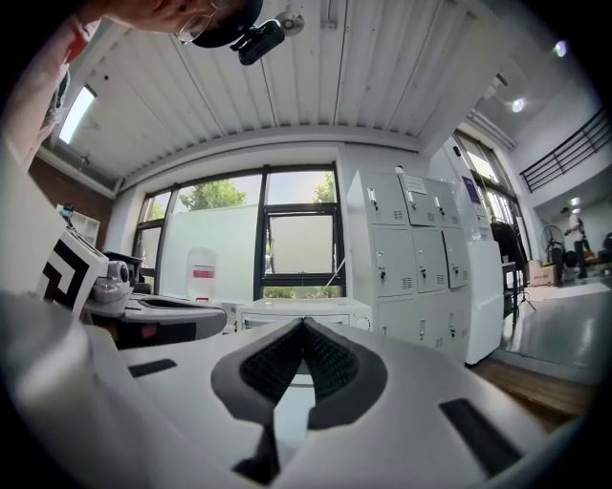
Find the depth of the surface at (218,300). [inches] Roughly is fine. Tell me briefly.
The surface at (218,300) has a depth from the camera of 62 in.
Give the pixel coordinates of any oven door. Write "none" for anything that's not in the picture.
none
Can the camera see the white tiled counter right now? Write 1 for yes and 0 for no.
0
